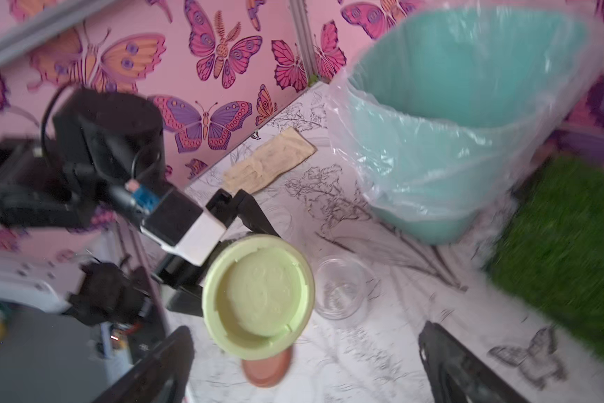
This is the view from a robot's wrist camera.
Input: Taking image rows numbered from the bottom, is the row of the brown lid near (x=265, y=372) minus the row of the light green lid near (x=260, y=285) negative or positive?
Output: Negative
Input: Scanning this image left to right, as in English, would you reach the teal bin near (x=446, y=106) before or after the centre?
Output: After
